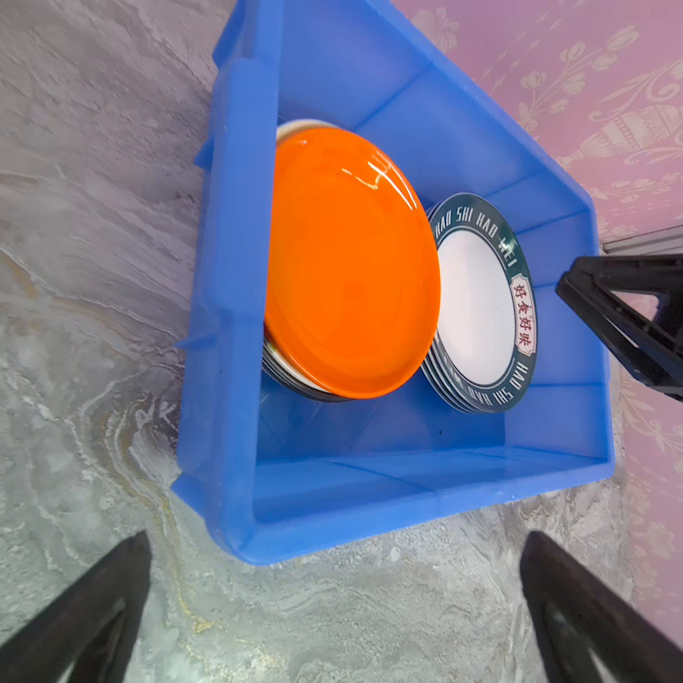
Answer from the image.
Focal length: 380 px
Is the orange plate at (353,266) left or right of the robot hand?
That's right.

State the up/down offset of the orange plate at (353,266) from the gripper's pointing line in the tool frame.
Approximately 0.014 meters up.

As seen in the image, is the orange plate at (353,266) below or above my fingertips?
In the image, the orange plate at (353,266) is above the fingertips.

